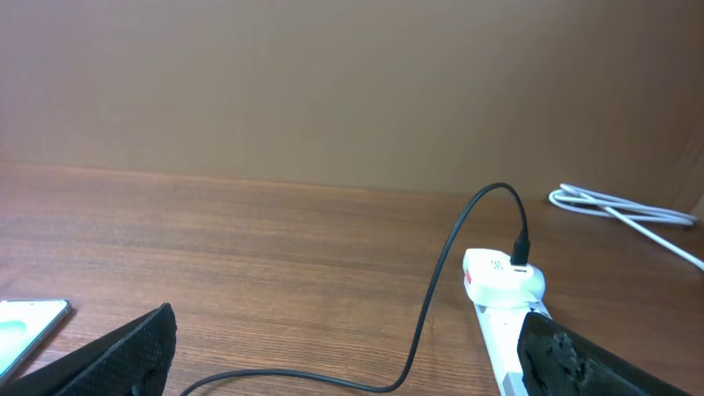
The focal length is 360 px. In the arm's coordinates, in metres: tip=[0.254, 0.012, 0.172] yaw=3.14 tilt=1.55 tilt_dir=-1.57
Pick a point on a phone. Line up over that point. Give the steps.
Phone: at (30, 318)
Going straight down, the gripper lands: below the image
Error right in the image ≈ -0.280 m
Error up in the image ≈ 0.169 m
Image right, in the arm's axes = (cos(yaw), sin(yaw)) = (cos(3.14), sin(3.14)) = (-1.000, 0.002)
Image up, in the arm's axes = (-sin(yaw), cos(yaw)) = (-0.002, -1.000)
Move = error right * image right + error up * image up = -0.280 * (-1.000, 0.002) + 0.169 * (-0.002, -1.000) = (0.280, -0.170) m
New position = tip + move = (0.254, 0.012) + (0.280, -0.170) = (0.534, -0.158) m
Length of the move = sqrt(0.280^2 + (-0.170)^2) = 0.328 m
Lined up to begin with (within 0.02 m)? 0.328 >= 0.02, so no
